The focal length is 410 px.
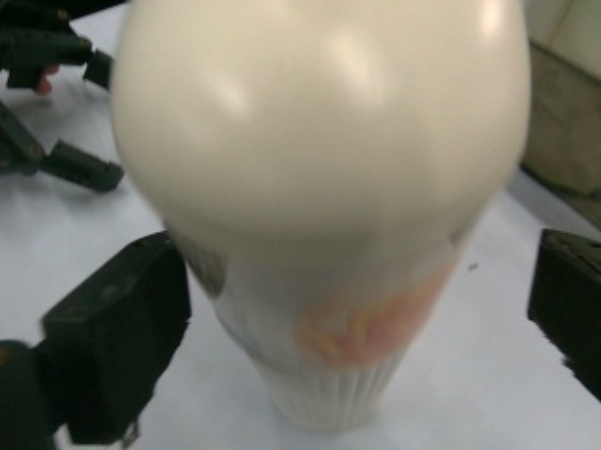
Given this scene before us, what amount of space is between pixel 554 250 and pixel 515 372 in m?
0.14

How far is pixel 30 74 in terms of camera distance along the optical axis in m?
0.28

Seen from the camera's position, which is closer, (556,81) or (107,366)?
(107,366)

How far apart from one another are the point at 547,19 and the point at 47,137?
12.74 inches

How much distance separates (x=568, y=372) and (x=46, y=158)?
0.963 feet

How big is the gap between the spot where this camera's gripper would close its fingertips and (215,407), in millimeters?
123

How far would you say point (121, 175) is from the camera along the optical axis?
25.6 centimetres

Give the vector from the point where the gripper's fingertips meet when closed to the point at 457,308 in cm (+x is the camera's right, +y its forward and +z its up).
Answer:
(6.6, 9.5, -3.7)

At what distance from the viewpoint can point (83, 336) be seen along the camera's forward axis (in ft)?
0.20

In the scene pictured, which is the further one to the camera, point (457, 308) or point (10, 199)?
point (10, 199)

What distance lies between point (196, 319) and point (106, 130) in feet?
0.55

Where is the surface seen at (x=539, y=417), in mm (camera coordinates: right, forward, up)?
(107, 177, -87)

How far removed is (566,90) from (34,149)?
28.2cm

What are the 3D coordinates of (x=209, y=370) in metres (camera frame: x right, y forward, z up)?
(-0.044, 0.200, -0.071)

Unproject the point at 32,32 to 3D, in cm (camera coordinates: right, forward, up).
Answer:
(-16.3, 25.7, 11.8)

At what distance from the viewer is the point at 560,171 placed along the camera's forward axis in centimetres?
22.5

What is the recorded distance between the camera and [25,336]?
0.711 feet

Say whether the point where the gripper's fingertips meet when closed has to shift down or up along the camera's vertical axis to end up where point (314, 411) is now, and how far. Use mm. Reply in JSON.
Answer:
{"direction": "down", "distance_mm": 62}

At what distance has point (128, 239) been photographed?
9.68 inches

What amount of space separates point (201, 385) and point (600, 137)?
230 mm

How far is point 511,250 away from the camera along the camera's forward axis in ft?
0.73

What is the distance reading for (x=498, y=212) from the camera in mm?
238

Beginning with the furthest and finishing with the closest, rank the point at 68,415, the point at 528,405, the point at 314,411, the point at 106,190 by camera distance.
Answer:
the point at 106,190, the point at 528,405, the point at 314,411, the point at 68,415

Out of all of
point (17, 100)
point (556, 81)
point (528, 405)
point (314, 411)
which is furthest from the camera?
point (17, 100)

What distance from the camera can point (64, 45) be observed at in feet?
0.88

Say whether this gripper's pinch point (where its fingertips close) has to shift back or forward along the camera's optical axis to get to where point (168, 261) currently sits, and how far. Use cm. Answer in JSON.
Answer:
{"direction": "back", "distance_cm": 2.8}

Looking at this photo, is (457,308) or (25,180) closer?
(457,308)
